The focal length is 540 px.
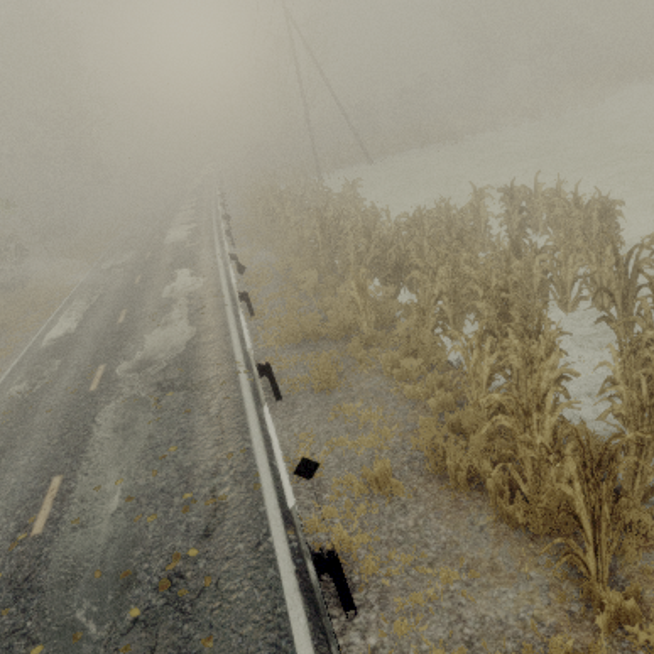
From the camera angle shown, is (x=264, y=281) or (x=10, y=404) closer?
(x=10, y=404)

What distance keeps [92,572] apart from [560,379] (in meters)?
7.25

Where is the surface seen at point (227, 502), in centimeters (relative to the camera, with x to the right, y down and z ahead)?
(-147, 253, 774)

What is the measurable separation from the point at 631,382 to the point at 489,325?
9.87 ft

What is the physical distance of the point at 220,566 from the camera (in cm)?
663

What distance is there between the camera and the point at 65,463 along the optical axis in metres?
9.76

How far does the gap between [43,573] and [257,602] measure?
10.9 ft

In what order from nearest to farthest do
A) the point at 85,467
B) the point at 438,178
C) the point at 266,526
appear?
the point at 266,526, the point at 85,467, the point at 438,178

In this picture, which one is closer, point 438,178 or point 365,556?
point 365,556

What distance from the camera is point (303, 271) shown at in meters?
16.7

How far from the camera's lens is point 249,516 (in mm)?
7394

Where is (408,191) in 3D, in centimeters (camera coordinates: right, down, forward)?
(402, -691, 2796)

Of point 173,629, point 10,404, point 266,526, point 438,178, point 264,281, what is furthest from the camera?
point 438,178

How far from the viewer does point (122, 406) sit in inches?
450

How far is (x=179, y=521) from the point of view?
24.8ft

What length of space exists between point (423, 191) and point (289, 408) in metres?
19.5

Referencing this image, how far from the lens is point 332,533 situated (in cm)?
696

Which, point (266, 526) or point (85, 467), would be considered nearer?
point (266, 526)

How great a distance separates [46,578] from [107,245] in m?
31.7
